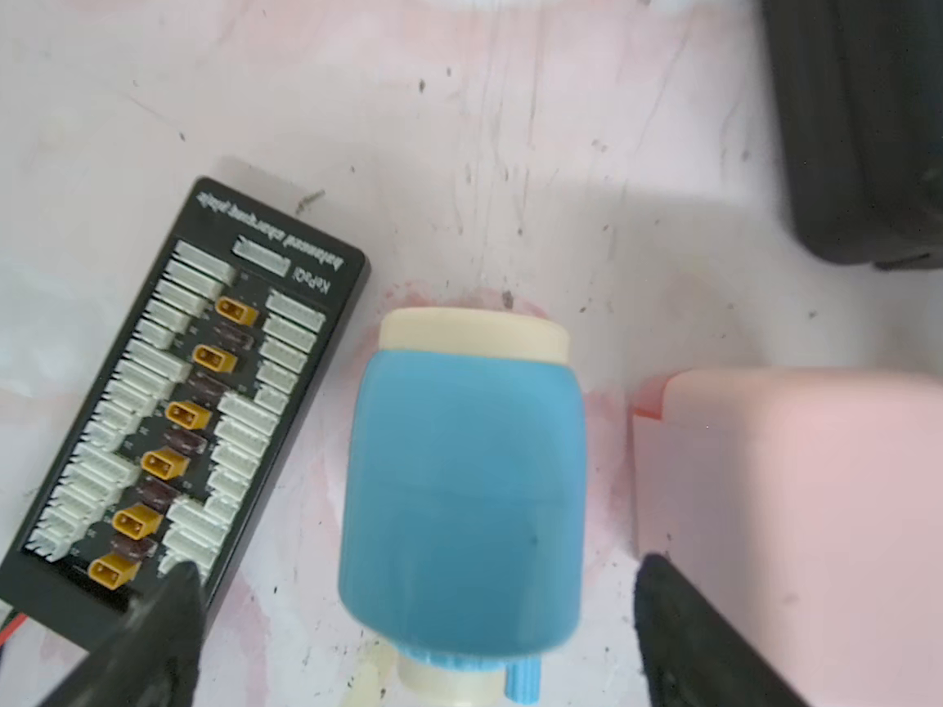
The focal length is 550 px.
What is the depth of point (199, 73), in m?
0.222
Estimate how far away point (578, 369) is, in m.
0.197
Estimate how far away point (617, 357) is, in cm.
19.7
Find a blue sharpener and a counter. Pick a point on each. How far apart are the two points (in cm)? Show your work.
Blue sharpener: at (461, 497), depth ~ 11.1 cm
Counter: at (496, 100), depth ~ 21.5 cm
Offset in the image plane ~ 10.8 cm
Depth offset = 21.5 - 11.1 = 10.4 cm
Total distance = sqrt(offset in the image plane**2 + depth offset**2) = sqrt(10.8**2 + 10.4**2) = 15.0 cm
